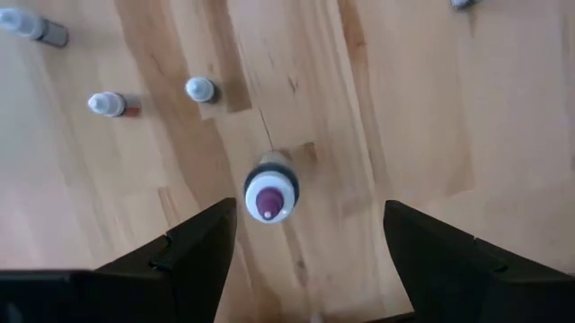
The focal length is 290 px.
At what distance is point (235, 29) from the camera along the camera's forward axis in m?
0.234

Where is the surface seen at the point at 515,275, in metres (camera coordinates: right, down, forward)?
(0.044, 0.022, 0.056)

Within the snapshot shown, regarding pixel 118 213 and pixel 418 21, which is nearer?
pixel 418 21

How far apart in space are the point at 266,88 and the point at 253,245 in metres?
0.138

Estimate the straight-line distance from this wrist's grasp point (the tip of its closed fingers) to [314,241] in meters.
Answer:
0.161

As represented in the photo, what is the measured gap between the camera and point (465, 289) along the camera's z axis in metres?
0.063

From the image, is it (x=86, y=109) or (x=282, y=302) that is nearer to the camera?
(x=86, y=109)

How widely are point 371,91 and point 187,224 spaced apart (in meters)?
0.203

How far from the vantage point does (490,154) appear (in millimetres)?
251

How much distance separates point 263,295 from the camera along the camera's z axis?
0.269 metres

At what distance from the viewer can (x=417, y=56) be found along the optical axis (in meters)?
0.239

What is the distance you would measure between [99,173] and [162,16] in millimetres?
143

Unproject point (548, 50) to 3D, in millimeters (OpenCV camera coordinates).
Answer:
(214, -94, 238)

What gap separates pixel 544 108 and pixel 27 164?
0.445 metres

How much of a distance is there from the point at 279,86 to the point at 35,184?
229 millimetres

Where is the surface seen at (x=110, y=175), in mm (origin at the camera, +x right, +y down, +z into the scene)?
(-155, 10, 250)

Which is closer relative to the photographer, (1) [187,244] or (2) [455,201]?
(1) [187,244]

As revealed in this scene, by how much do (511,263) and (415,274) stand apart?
0.091 ft

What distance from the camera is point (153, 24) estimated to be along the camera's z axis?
233 mm

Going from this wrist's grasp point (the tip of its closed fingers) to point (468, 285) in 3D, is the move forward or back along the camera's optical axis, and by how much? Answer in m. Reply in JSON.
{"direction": "back", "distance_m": 0.047}

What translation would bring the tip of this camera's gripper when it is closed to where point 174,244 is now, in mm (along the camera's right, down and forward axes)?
(-38, 1, -39)

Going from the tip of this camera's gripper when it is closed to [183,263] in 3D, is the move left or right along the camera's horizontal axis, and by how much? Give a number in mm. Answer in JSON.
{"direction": "left", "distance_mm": 34}

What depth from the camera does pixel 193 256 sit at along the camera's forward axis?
2.76 inches

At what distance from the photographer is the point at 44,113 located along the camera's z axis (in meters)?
0.242

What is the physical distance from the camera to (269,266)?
0.868ft
